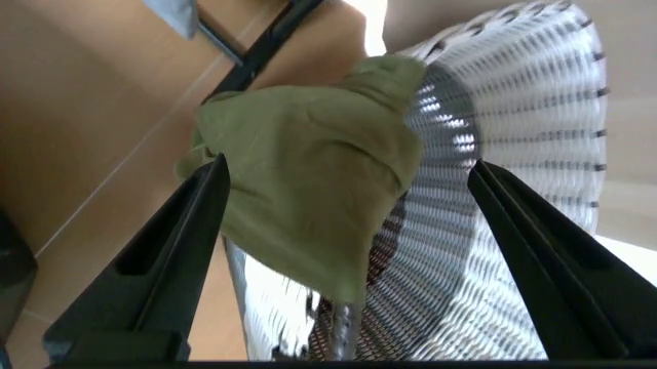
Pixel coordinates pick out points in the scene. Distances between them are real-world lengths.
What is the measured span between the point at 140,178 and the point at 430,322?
1.705 feet

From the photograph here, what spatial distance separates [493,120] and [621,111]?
14.6 centimetres

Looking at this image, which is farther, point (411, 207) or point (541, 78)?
point (411, 207)

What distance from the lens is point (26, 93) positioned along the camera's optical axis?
481mm

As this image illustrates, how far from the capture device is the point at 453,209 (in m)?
0.51

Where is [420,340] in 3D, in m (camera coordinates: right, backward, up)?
(0.132, -0.473, -0.222)

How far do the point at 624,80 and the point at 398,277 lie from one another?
1.309ft

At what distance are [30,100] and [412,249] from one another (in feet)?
2.09

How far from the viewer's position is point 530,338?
1.203 ft

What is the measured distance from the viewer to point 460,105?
49.2 centimetres

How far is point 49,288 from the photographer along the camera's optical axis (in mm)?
536

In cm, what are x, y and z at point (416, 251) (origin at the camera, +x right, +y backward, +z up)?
(14.9, -56.3, -11.2)

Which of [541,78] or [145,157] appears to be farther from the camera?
[145,157]

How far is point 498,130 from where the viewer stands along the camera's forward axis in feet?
1.54

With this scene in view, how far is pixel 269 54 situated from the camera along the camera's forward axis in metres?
0.60

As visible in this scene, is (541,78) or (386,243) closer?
(541,78)

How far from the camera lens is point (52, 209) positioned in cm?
52.1

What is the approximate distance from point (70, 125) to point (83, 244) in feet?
0.64

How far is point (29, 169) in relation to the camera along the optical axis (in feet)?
1.64

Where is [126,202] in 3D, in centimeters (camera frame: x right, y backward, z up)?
(-34.1, -56.1, -2.9)

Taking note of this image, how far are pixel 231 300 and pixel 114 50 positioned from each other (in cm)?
48.3
